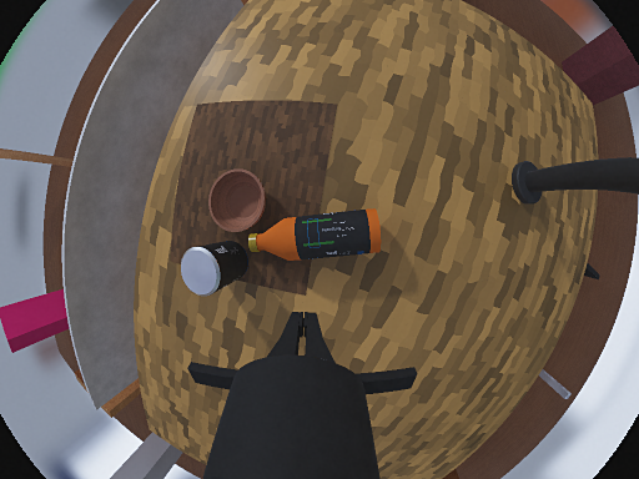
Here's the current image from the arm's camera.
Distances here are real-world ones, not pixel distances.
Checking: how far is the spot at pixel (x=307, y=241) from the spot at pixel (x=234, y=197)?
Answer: 17 cm
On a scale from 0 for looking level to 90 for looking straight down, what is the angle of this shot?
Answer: 83 degrees
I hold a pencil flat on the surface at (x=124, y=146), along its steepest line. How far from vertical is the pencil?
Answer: 0 degrees
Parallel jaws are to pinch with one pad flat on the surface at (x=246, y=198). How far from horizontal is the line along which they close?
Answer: 90 degrees
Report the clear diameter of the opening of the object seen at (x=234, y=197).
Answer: 10 cm
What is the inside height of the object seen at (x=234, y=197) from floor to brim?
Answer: 4 cm
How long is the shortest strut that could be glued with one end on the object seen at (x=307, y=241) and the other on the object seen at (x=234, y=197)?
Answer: 1 cm
